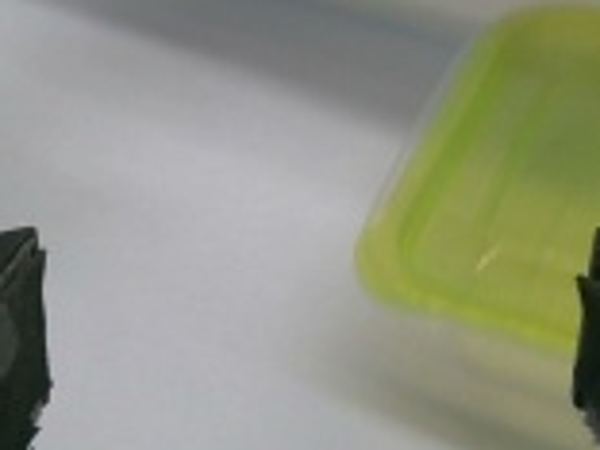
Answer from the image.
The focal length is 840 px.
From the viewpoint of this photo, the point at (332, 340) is 26 cm away.
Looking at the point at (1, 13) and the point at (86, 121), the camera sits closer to the point at (86, 121).
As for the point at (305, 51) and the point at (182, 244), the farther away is the point at (305, 51).
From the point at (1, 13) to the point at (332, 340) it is 26 cm.
